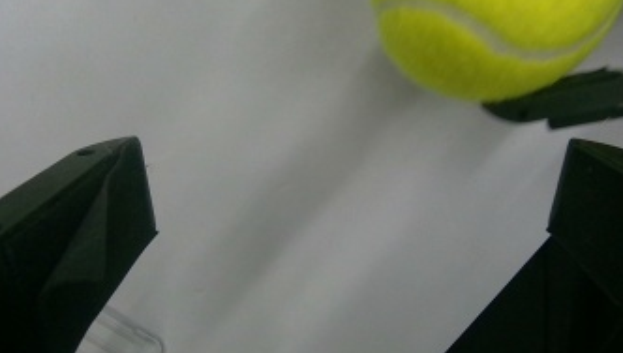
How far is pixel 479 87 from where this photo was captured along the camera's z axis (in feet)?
0.348

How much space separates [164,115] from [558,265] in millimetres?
198

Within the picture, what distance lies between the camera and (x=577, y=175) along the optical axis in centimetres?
8.1

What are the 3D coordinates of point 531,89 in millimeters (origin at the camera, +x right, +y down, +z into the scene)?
(60, -24, 107)

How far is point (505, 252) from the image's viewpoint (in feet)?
0.630

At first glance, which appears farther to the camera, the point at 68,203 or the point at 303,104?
the point at 303,104

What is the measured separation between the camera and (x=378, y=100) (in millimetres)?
177

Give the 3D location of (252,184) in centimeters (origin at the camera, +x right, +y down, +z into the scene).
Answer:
(-2.6, 0.4, 18.2)

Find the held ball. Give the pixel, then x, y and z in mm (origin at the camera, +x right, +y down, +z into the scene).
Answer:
(498, 17), at (43, -36, 90)

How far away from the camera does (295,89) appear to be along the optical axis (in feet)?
0.573

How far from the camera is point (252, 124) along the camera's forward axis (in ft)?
0.581

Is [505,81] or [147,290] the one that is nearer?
[505,81]

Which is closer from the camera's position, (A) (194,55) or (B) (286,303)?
(A) (194,55)

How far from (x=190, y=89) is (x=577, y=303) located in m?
0.212

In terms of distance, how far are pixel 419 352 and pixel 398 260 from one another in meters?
0.051

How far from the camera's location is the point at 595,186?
0.076 m

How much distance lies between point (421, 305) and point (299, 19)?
14.3cm

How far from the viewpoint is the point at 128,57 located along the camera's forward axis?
0.170m
